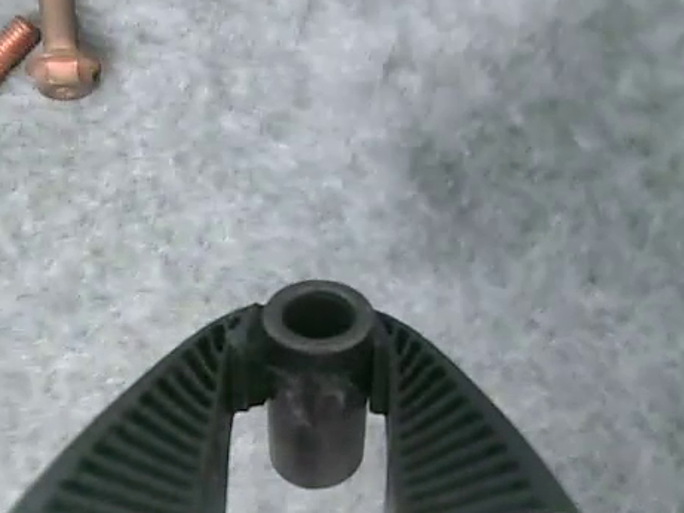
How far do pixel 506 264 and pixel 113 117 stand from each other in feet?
0.418

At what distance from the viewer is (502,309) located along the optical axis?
0.622ft

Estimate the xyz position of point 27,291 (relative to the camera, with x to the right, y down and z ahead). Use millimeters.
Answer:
(-98, 11, 213)

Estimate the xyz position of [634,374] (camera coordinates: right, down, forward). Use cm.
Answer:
(8.0, 3.2, 18.4)

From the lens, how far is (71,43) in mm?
197

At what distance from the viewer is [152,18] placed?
0.205 meters

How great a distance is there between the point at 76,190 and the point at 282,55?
7.7 cm

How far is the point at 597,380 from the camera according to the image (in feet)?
0.609

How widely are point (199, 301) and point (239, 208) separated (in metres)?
0.031

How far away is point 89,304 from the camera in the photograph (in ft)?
0.687

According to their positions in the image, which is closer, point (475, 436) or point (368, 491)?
point (475, 436)

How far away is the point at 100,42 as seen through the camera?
207 mm

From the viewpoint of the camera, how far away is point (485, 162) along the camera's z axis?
19.0cm

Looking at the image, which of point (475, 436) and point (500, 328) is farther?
point (500, 328)

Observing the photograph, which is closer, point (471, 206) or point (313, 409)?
point (313, 409)

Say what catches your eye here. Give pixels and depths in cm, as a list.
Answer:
- sleeve (315, 405): 12.1 cm

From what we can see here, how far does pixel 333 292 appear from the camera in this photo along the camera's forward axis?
12.7cm

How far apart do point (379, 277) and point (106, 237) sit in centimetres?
8.5
